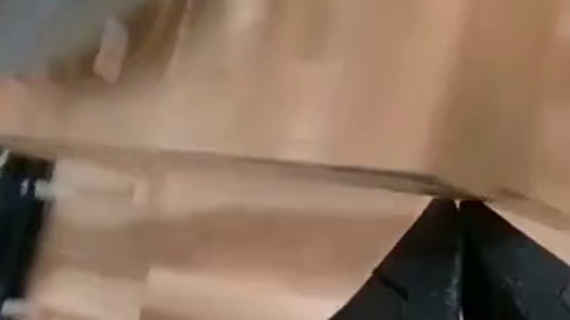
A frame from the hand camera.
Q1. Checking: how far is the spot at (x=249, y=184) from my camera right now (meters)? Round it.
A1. 0.39

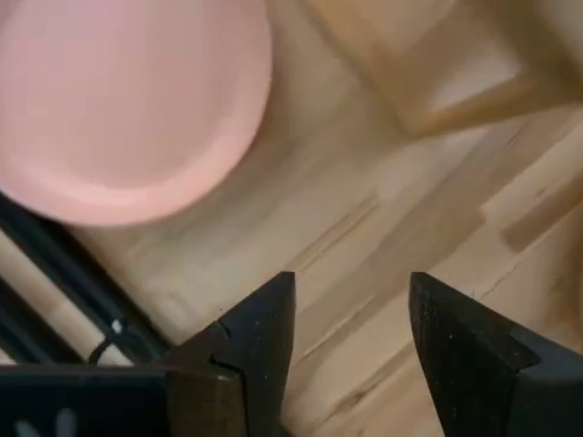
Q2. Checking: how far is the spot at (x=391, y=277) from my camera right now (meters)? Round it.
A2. 0.27

